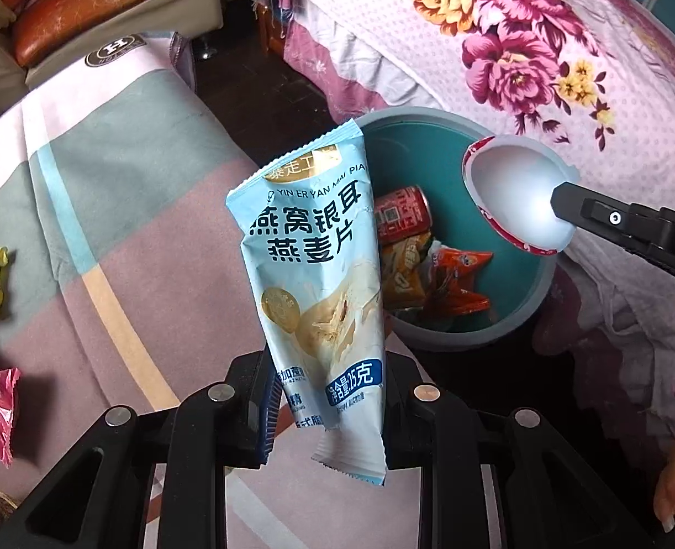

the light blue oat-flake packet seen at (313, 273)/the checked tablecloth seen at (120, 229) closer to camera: light blue oat-flake packet
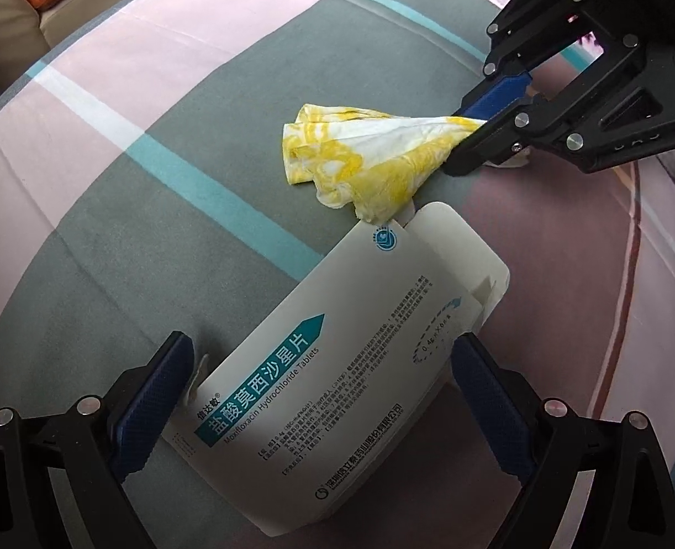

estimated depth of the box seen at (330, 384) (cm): 10
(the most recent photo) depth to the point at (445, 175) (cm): 16
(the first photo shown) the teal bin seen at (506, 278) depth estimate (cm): 34
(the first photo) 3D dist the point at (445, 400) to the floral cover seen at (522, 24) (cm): 40
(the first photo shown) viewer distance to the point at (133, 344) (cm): 16
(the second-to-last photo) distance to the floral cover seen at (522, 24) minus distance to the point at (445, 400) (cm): 18
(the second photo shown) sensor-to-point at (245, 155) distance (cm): 15
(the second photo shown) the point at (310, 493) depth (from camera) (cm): 10
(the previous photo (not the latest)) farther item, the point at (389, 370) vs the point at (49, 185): point at (49, 185)
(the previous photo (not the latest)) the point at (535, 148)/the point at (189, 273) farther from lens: point at (189, 273)
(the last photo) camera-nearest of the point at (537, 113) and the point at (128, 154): point at (537, 113)
